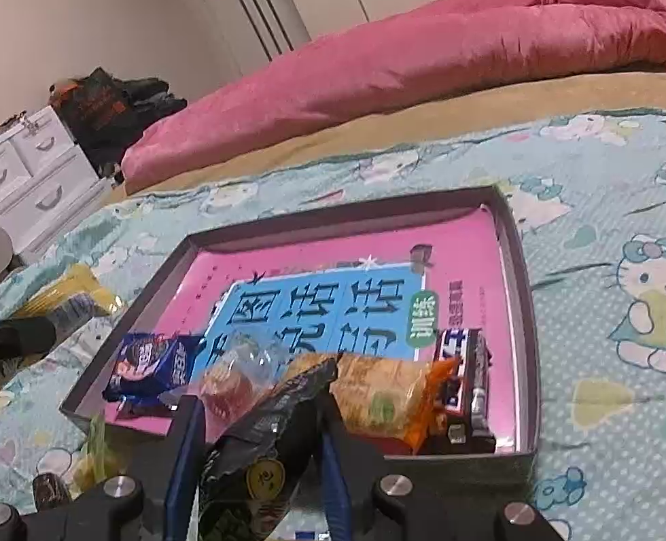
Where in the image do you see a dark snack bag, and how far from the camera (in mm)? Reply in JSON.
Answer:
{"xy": [256, 469], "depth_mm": 86}

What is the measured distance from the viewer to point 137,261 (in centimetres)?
48.0

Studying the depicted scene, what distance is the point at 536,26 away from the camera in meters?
0.557

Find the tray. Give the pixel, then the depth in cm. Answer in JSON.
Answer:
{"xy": [528, 340], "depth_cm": 20.2}

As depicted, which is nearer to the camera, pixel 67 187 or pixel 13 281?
pixel 13 281

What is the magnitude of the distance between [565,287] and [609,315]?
38 millimetres

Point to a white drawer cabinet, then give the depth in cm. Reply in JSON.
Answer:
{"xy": [26, 178], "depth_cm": 123.8}

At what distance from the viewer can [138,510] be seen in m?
0.066

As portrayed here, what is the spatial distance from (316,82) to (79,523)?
69.9cm

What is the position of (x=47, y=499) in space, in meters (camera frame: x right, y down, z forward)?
(-0.183, 0.151, 0.196)

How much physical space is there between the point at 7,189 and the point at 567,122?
1.628 m

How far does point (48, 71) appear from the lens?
1619mm

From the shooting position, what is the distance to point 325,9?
227.6 centimetres

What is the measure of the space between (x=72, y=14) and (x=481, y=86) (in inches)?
94.48

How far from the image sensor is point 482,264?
0.283 metres

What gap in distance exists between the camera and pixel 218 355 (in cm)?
29.4

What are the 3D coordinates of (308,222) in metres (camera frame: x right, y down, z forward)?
(-0.022, -0.043, 0.377)

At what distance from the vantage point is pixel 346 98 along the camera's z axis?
2.042 ft

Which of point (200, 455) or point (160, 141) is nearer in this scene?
point (200, 455)

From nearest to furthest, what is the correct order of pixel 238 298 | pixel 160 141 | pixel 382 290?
1. pixel 382 290
2. pixel 238 298
3. pixel 160 141
